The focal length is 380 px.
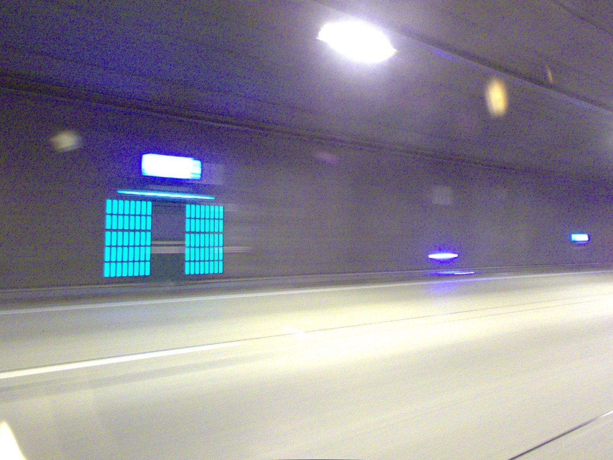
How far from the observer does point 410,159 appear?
542 inches

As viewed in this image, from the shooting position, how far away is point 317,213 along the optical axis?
465 inches

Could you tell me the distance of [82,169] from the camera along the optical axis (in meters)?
8.84

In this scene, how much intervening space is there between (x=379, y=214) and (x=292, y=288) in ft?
16.4

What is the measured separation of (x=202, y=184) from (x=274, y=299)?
3994 millimetres

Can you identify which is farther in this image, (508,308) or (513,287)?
(513,287)

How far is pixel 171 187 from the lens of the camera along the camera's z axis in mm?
9775

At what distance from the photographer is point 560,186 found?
18.4m

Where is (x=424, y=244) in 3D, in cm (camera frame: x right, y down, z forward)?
(444, 53, 1400)

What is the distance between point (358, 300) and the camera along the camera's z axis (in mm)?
8065

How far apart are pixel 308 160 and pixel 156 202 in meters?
4.58

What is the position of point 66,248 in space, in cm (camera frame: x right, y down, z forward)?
(-540, 41, 869)

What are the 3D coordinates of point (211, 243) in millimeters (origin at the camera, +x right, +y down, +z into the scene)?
(-2530, 351, 10198)

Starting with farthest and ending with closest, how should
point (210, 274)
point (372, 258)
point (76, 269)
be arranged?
point (372, 258) → point (210, 274) → point (76, 269)

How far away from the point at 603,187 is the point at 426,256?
45.9 ft

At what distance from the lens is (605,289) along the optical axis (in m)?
9.90

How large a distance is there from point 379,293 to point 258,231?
3.91 m

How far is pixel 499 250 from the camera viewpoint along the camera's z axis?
16080 mm

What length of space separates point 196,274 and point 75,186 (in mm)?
3383

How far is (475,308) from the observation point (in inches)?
285

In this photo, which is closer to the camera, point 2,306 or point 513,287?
point 2,306

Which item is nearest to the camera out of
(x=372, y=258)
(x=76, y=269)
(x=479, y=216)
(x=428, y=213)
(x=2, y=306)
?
(x=2, y=306)

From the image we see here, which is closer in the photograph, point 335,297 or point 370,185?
point 335,297
